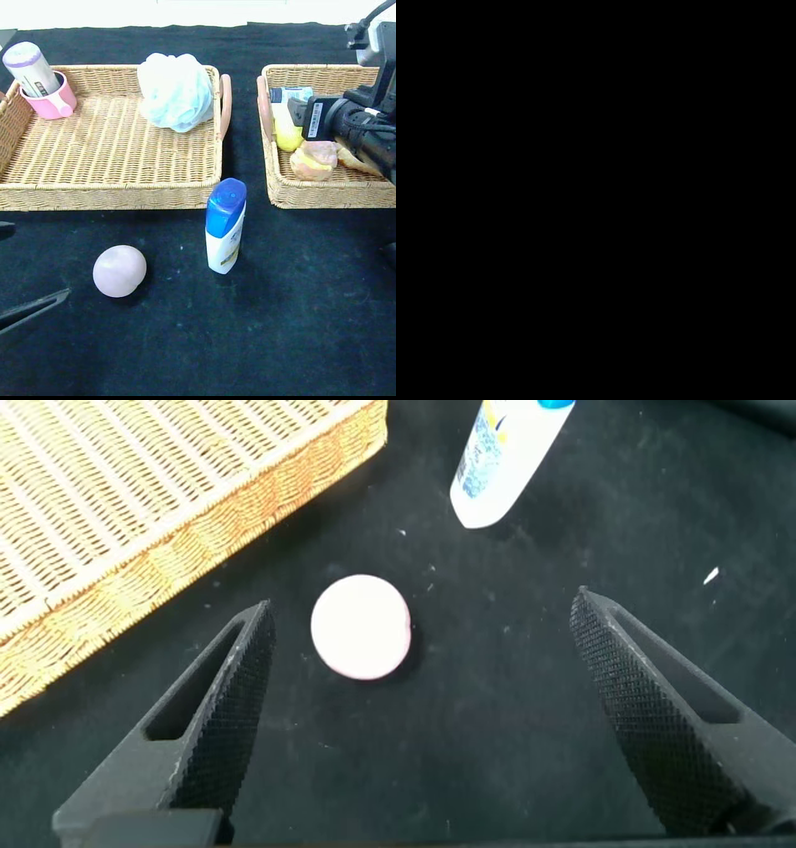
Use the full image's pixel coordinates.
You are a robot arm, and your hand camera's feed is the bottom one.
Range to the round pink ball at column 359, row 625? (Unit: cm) 25.6 centimetres
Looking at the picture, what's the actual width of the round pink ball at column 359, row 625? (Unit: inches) 2.5 inches
